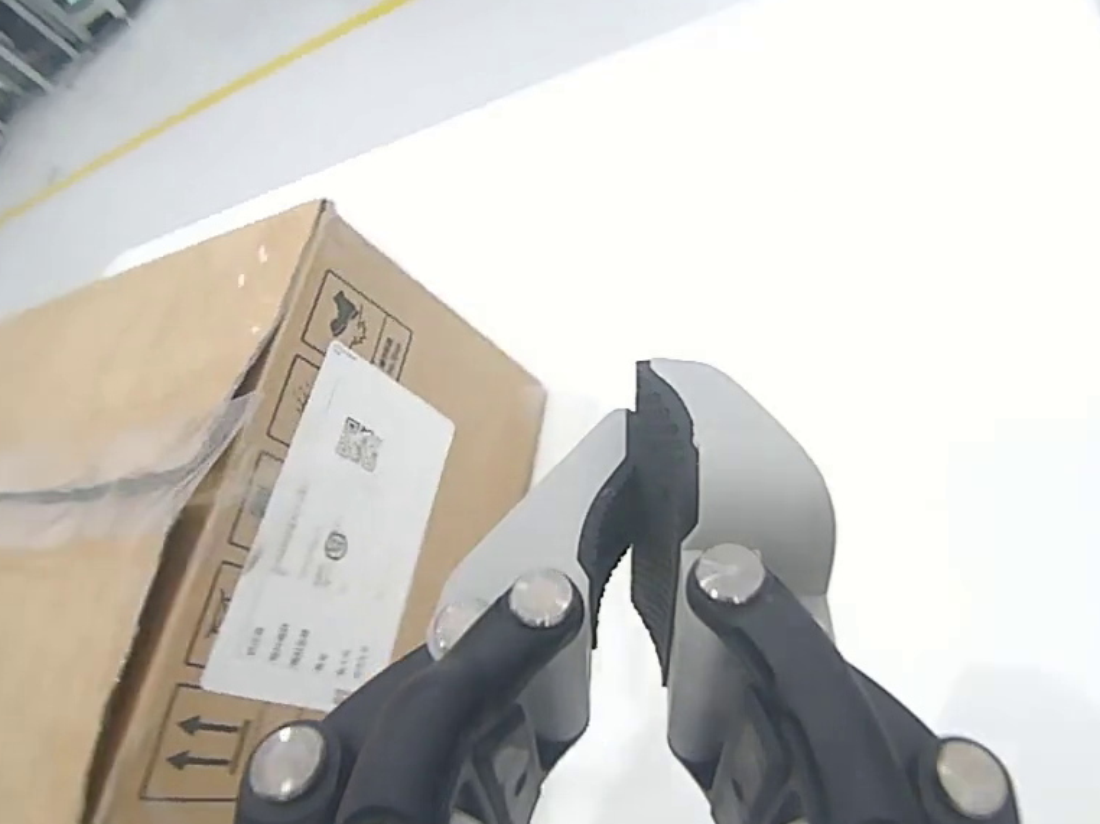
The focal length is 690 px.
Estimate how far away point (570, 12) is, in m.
1.784
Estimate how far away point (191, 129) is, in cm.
266.0
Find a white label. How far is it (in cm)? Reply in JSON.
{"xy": [321, 592], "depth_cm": 24.9}
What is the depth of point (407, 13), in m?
2.241
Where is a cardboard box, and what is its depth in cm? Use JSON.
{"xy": [13, 677], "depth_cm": 22.2}
